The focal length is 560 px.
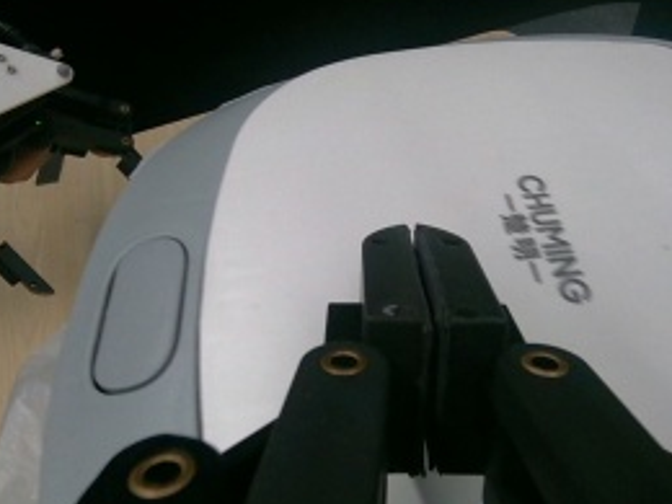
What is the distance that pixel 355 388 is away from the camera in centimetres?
6.5

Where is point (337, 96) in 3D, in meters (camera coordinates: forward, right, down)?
(0.168, 0.001, -0.047)

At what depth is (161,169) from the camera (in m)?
0.166

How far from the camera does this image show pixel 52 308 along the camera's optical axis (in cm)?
45.2

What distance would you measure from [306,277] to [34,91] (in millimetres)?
240

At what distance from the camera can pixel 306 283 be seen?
5.07 inches

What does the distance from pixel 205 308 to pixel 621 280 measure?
9.1 centimetres

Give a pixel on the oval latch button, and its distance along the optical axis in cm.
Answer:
(140, 314), 13.2 cm

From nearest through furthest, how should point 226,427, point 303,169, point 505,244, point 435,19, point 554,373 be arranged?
point 554,373, point 226,427, point 505,244, point 303,169, point 435,19

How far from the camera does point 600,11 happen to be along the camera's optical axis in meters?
1.660

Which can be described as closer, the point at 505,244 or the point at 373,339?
the point at 373,339

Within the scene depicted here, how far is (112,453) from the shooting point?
0.369 feet

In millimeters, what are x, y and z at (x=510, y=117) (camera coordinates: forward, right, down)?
(150, 48, -37)

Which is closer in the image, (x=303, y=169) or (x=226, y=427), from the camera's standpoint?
(x=226, y=427)

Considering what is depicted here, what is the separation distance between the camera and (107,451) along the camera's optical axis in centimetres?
11.3

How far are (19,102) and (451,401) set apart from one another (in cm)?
29.5

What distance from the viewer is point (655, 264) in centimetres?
11.7

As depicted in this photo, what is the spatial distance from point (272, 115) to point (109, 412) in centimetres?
9.3
